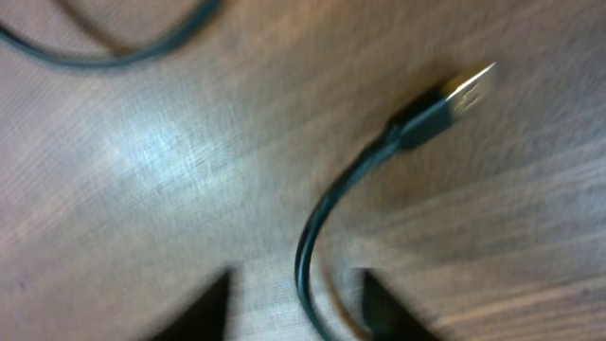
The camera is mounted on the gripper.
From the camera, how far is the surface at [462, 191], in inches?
I'd say 4.1 in.
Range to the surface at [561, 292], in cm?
10.5 cm.
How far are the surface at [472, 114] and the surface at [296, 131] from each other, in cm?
roughly 5.8 cm
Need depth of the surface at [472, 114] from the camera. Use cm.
About 9.5 cm from the camera.
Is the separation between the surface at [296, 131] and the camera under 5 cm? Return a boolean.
False
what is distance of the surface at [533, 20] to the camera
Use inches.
The camera is 3.3 in from the surface at [533, 20].
